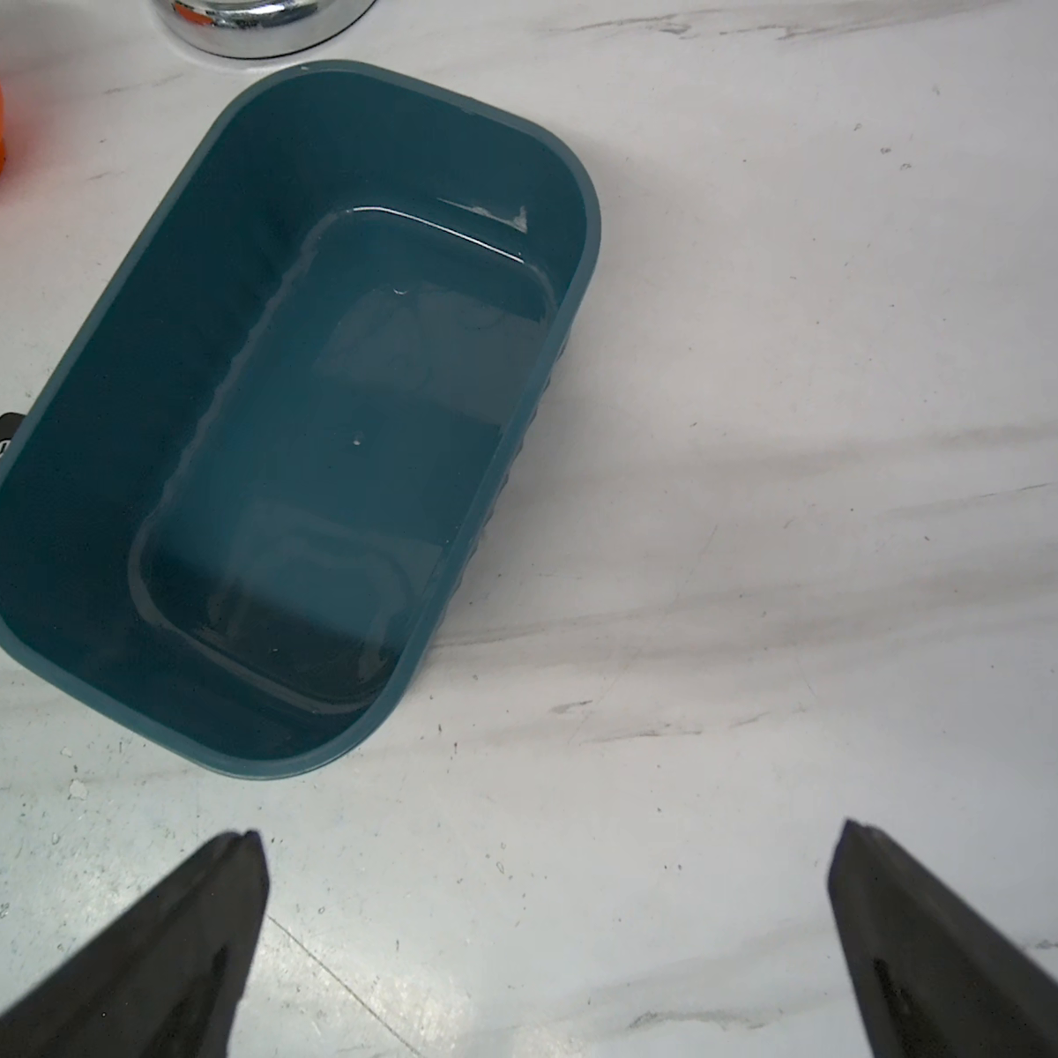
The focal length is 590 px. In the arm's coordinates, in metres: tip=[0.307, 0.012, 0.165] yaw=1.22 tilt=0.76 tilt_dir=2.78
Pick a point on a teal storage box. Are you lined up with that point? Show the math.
Teal storage box: at (101, 441)
Spot straight below the gripper: (540, 779)
Offset right in the image ≈ -0.177 m
Offset up in the image ≈ 0.120 m
Image right, in the arm's axes = (cos(yaw), sin(yaw)) = (cos(1.22), sin(1.22)) = (0.344, 0.939)
Image up, in the arm's axes = (-sin(yaw), cos(yaw)) = (-0.939, 0.344)
Move = offset right × image right + offset up × image up = -0.177 × (0.344, 0.939) + 0.120 × (-0.939, 0.344) = (-0.174, -0.125) m
New position = tip + move = (0.307, 0.012) + (-0.174, -0.125) = (0.133, -0.113) m
Distance to move = √((-0.174)² + (-0.125)²) = 0.214 m
Lined up (within 0.02 m)? 0.214 ≥ 0.02, so no
